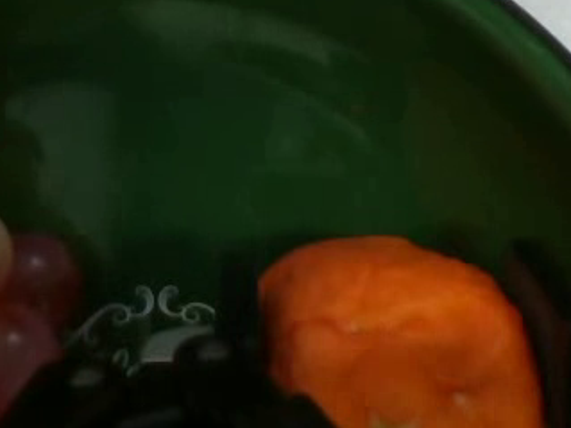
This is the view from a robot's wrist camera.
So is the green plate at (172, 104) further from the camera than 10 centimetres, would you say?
Yes.
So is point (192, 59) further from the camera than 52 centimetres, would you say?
No.
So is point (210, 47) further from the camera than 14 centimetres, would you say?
Yes.
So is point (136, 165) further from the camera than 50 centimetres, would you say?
No.
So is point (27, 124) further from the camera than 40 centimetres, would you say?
No.
